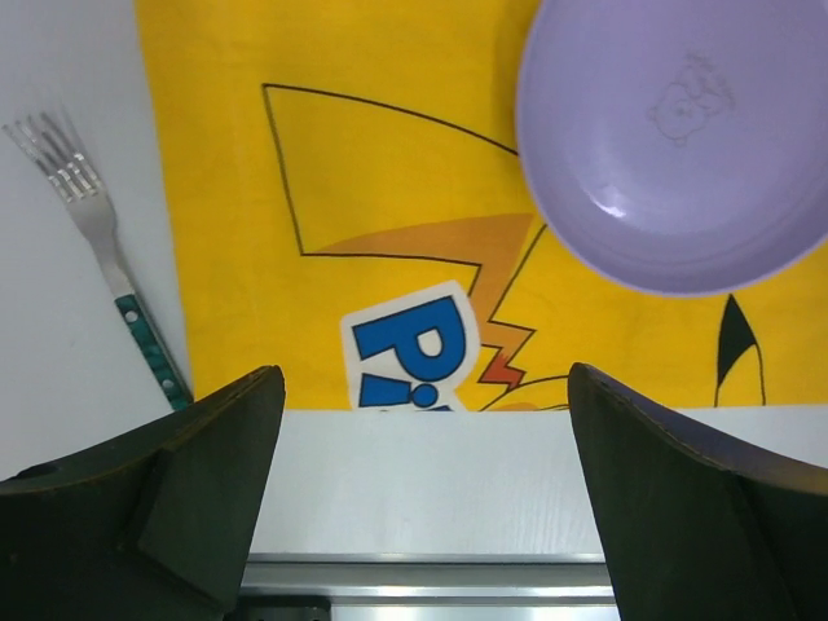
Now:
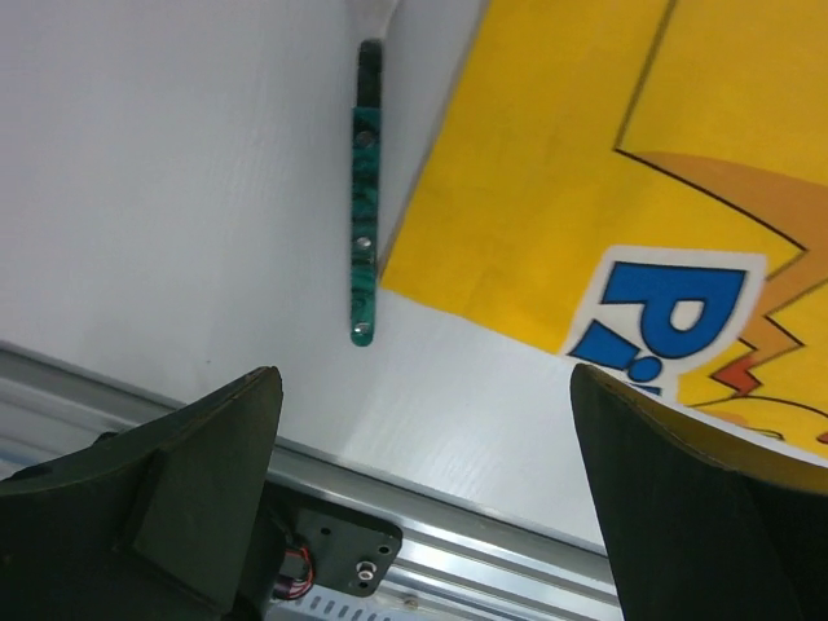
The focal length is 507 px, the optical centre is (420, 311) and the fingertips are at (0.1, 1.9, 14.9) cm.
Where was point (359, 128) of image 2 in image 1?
[124, 311]
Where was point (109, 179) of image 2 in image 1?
out of view
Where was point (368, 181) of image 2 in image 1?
[147, 342]
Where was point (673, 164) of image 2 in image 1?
[347, 248]
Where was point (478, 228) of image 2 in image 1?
[242, 342]
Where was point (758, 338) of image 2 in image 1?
[497, 338]
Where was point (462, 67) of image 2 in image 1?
[174, 246]
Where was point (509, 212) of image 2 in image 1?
[257, 323]
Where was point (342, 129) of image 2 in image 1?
[120, 315]
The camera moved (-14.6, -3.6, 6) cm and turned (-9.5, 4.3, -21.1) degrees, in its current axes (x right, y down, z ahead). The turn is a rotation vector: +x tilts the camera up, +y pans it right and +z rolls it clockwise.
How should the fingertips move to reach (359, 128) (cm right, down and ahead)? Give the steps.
Match in image 1: (124, 311)
Lens distortion: small
With the camera's turn undone = (124, 311) rotated by (9.5, -4.3, 21.1) degrees = (98, 102)
Shift in x = 98 - 359 = -261 px
Pixels from centre = 98 - 420 = -322 px
Depth = (focal length × move right - pixels from centre × move ahead) / shift = (507 × (-14.6) - (-322) × 6) / (-261) = (-7402.2 - (-1932)) / (-261) = -5470.2 / (-261) = 21.0 cm
Right of the camera = (x - centre x) × depth / focal length = (359 - 420) × 21.0 / 507 = -2.5 cm
Down from the camera = (y - centre y) × depth / focal length = (128 - 311) × 21.0 / 507 = -7.6 cm
From the fingertips = (right, down, depth) - fingertips = (-2.5, -7.6, 21.0) - (0.1, 1.9, 14.9) = (-2.6, -9.5, 6.1) cm
Between the fingers? no
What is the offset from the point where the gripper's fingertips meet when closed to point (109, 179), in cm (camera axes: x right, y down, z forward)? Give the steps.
Match in image 1: out of view, so can't triangulate
Depth by eye ≈ 23.1 cm
Right of the camera ≈ -14.4 cm
Down from the camera ≈ -6.1 cm
From the fingertips = (right, down, depth) - fingertips = (-14.4, -6.1, 23.1) - (0.1, 1.9, 14.9) = (-14.5, -8.0, 8.2) cm
Between the fingers? no
